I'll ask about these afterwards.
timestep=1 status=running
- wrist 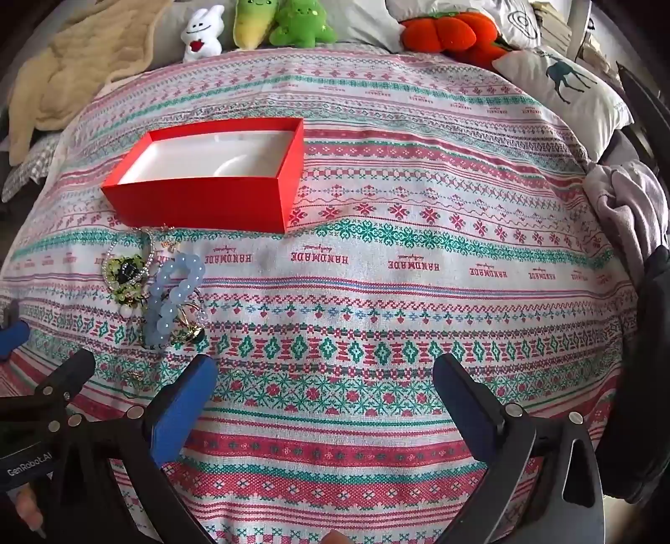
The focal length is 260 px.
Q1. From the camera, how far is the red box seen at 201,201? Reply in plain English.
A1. From the viewpoint of this photo, the red box seen at 201,201 is 17.5 cm away.

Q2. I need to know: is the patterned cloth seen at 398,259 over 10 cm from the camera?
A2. yes

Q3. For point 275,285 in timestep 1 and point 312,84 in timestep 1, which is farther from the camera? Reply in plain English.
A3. Of point 275,285 in timestep 1 and point 312,84 in timestep 1, the one with the larger depth is point 312,84 in timestep 1.

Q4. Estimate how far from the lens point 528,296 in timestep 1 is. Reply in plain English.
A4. Measured from the camera, point 528,296 in timestep 1 is 17.9 cm away.

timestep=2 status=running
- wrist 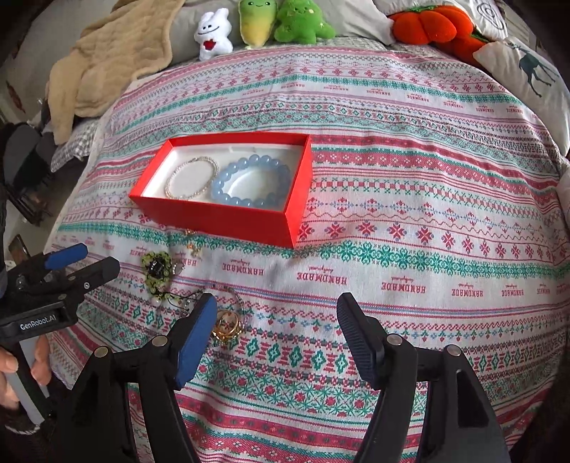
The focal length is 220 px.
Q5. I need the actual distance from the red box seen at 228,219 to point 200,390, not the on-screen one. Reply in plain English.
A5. The distance of the red box seen at 228,219 from point 200,390 is about 15.2 cm.

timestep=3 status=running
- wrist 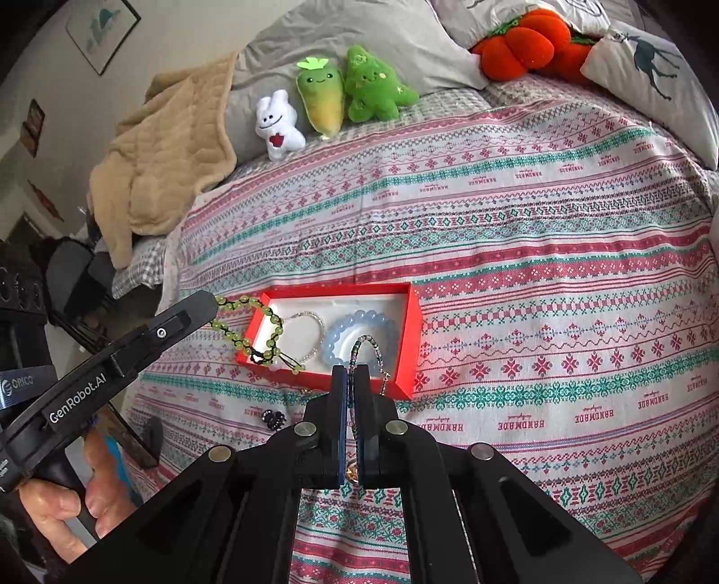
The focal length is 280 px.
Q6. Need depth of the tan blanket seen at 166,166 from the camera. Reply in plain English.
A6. The tan blanket seen at 166,166 has a depth from the camera of 75.8 cm.

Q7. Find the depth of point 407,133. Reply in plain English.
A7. The range from the camera to point 407,133 is 40.4 cm.

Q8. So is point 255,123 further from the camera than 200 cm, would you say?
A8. no

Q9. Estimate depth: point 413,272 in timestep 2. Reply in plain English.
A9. The z-distance from the camera to point 413,272 in timestep 2 is 16.2 cm.

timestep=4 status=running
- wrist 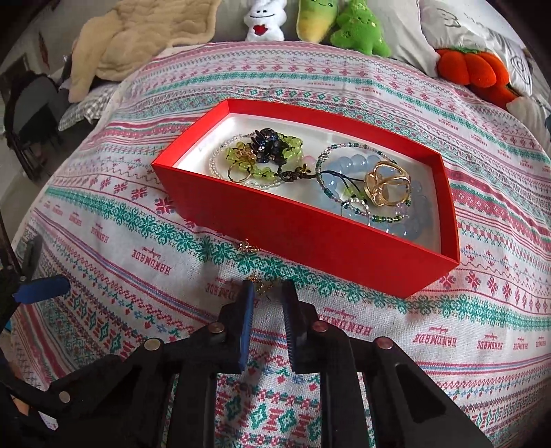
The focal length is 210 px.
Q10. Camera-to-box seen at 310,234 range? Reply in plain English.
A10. The box seen at 310,234 lies at roughly 10.4 cm from the camera.

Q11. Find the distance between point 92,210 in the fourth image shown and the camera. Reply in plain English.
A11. Point 92,210 in the fourth image shown lies at roughly 16.0 cm from the camera.

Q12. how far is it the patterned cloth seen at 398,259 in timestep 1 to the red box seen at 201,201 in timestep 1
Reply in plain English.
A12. The distance separating the patterned cloth seen at 398,259 in timestep 1 and the red box seen at 201,201 in timestep 1 is roughly 15.9 cm.

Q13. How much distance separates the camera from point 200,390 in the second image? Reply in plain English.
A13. The camera depth at point 200,390 in the second image is 14.8 cm.

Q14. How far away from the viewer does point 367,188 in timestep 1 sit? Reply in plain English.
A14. From where the picture was taken, point 367,188 in timestep 1 is about 22.9 cm away.

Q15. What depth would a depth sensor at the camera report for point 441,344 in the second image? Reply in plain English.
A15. The distance from the camera to point 441,344 in the second image comes out to 13.2 cm.

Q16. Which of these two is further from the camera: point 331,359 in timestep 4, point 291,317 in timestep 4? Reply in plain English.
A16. Between point 331,359 in timestep 4 and point 291,317 in timestep 4, the object deeper in the scene is point 291,317 in timestep 4.

